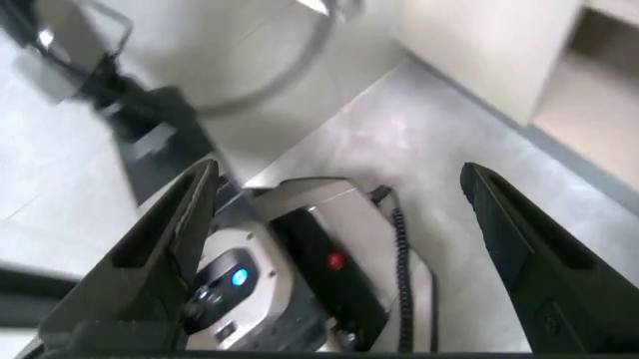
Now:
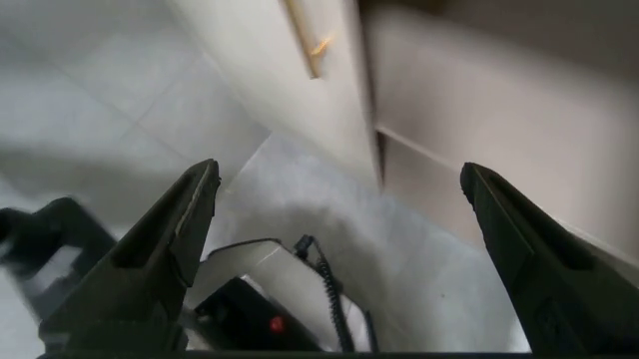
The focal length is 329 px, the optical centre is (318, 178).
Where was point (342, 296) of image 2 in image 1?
[412, 252]
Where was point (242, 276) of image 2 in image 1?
[309, 208]
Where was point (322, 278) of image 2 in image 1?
[394, 228]
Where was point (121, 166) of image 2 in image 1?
[224, 66]
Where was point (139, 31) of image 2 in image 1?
out of view
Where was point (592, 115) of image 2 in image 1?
out of view
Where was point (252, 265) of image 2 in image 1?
[321, 200]
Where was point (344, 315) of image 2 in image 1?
[410, 270]
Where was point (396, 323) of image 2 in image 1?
[457, 303]
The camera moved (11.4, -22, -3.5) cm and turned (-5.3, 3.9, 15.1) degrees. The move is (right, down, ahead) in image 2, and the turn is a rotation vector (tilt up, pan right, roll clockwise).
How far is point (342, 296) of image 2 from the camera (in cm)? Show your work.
In image 1: (412, 252)
Lens distortion: small
Corrected for the turn = (412, 252) rotated by (5.3, -3.9, -15.1) degrees = (399, 197)
Disparity in y = 197 − 296 = -99 px
Pixels from centre = 197 − 178 = 19 px
Depth = (focal length × move down − pixels from centre × move ahead) ÷ disparity = (329 × (-22) − 19 × (-3.5)) ÷ (-99) = (-7238 − (-66.5)) ÷ (-99) = -7171.5 ÷ (-99) = 72.4 cm
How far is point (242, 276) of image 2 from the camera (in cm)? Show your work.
In image 1: (309, 208)
Lens distortion: small
Corrected for the turn = (309, 208) rotated by (5.3, -3.9, -15.1) degrees = (291, 182)
Disparity in y = 182 − 276 = -94 px
Pixels from centre = 182 − 178 = 4 px
Depth = (focal length × move down − pixels from centre × move ahead) ÷ disparity = (329 × (-22) − 4 × (-3.5)) ÷ (-94) = (-7238 − (-14)) ÷ (-94) = -7224 ÷ (-94) = 76.9 cm
